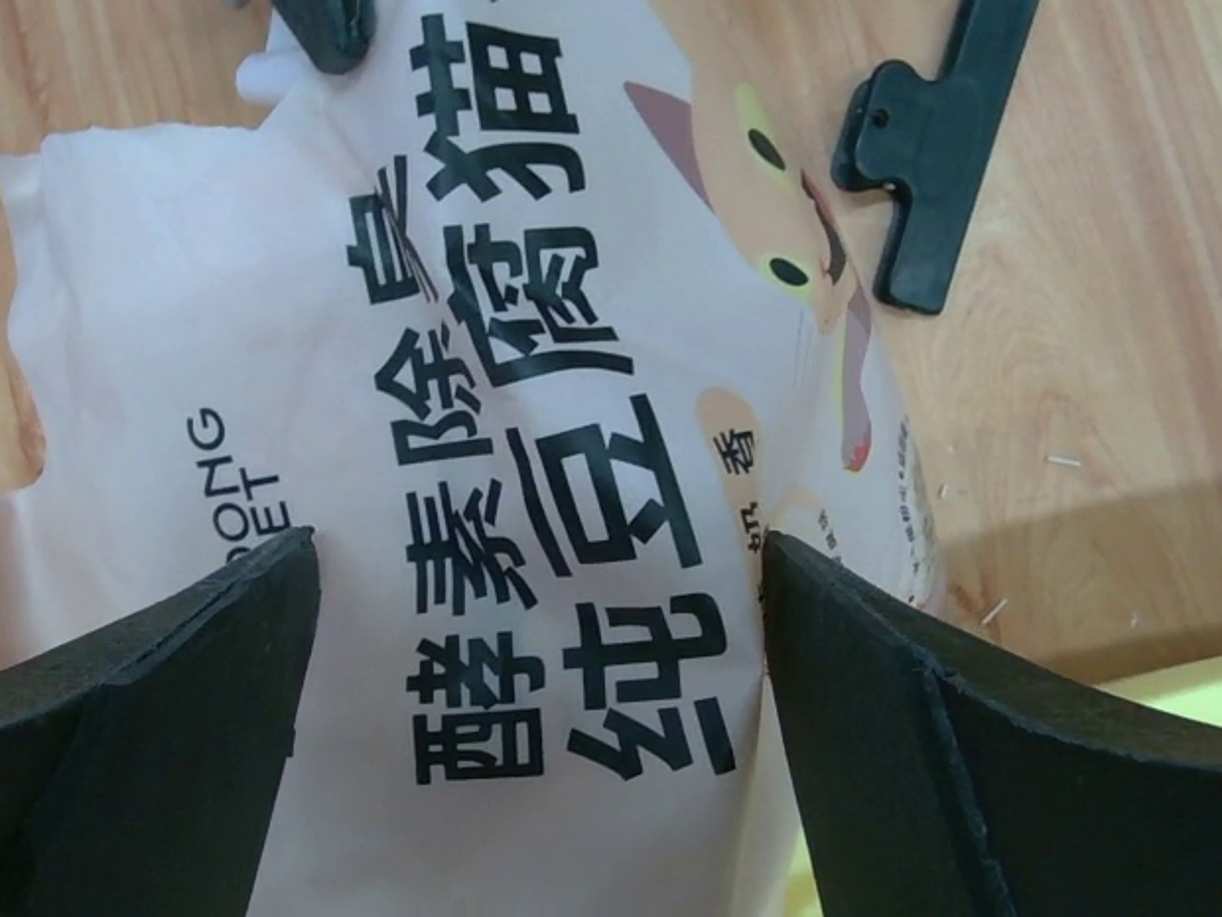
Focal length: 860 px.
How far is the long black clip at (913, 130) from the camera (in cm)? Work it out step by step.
Physical size ≈ 4.5 cm
Edge pixels: (849, 110), (991, 154)
Size in pixels = √((991 - 849)² + (154 - 110)²) = 149 px
Distance = focal length · physical size / size in pixels = 860 · 4.5 / 149 = 26.0 cm
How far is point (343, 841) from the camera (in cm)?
14.5
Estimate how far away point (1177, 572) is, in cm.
25.5
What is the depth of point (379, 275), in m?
0.148
